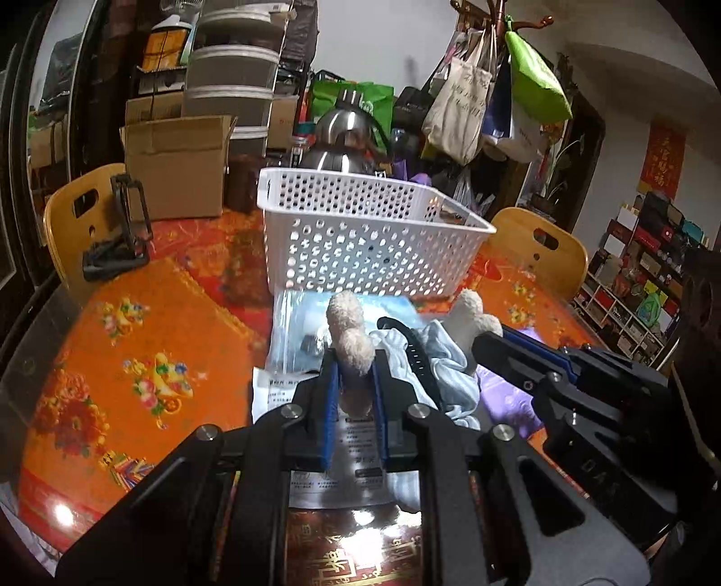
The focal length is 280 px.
How far off is the point at (193, 176) from whoever took this picture? A rough figure will do. Tell me briefly.
42 cm.
I want to know how far the point at (222, 355) is from the camera. A rough figure will do. Answer in a sentence.
It's 24 cm away.
Let me know the depth of the point at (157, 99). A rough figure will do. Tell me briefly.
Depth: 67 cm.
Which sits closer to the camera, the point at (545, 191) or the point at (394, 85), in this frame? Answer in a sentence.
The point at (394, 85) is closest.
